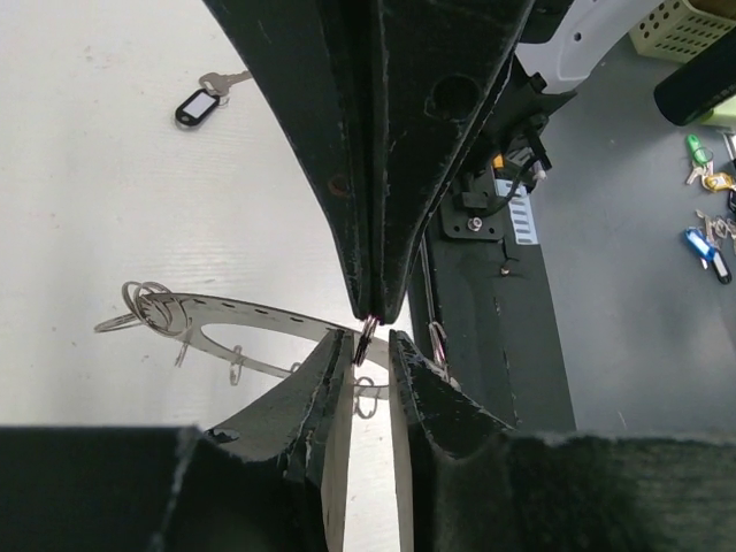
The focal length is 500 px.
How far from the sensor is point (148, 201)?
0.39m

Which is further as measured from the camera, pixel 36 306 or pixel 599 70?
pixel 599 70

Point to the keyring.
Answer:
[251,319]

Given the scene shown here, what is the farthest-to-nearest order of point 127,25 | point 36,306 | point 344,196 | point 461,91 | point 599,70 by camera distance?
point 599,70 > point 127,25 > point 36,306 > point 344,196 > point 461,91

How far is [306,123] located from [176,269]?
324 mm

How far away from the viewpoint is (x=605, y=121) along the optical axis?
62.2 cm

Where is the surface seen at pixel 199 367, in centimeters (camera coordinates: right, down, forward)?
(-12.4, 6.8, 36.9)

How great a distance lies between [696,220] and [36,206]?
0.71 meters

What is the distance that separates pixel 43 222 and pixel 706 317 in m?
0.68

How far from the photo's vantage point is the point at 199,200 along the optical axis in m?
0.41

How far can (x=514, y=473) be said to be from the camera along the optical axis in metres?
0.03

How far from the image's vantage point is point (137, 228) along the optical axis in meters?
0.39

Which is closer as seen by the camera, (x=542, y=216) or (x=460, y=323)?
(x=460, y=323)

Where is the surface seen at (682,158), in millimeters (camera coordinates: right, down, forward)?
(420, -157, 655)

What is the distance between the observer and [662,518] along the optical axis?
1.16 inches

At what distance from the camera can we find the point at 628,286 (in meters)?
0.55

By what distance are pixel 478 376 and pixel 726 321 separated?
362 millimetres

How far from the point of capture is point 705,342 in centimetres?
56.5
